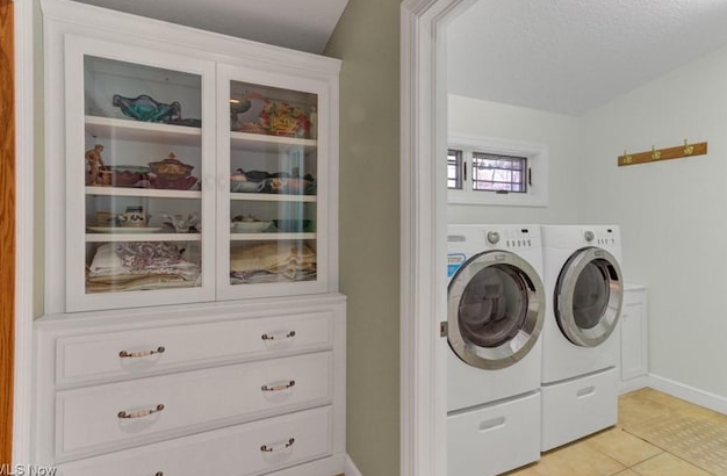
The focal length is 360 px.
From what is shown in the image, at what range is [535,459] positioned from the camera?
5.82 ft

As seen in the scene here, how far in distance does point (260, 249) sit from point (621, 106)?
3.03 meters

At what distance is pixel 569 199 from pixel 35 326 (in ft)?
11.7

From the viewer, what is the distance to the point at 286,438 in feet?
5.16

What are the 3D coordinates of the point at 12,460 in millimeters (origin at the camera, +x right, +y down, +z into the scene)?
(-1090, 690, 1098)

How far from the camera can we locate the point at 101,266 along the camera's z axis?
4.59ft

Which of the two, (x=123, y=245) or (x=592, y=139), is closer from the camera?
(x=123, y=245)

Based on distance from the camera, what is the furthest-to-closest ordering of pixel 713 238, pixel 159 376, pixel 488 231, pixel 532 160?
pixel 532 160, pixel 713 238, pixel 488 231, pixel 159 376

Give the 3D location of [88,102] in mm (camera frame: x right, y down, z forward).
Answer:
(-1057, -521, 1368)

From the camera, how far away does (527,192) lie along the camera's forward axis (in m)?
2.99

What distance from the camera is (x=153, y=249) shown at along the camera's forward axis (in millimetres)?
1510

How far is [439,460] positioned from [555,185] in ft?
8.68

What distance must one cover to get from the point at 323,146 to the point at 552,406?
1765 millimetres

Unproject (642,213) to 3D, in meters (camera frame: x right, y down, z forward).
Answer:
(2.15, -0.19, 2.74)

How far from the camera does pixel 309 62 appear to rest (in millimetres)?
1677

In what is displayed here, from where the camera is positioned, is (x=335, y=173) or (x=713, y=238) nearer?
(x=335, y=173)

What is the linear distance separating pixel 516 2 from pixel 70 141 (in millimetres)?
2070

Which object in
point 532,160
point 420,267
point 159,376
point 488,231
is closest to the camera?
point 420,267

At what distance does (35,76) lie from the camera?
1.21m

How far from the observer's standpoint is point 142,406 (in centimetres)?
136

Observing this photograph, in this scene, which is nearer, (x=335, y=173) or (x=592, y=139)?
(x=335, y=173)

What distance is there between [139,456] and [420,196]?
4.71 feet

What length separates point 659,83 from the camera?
2641 mm
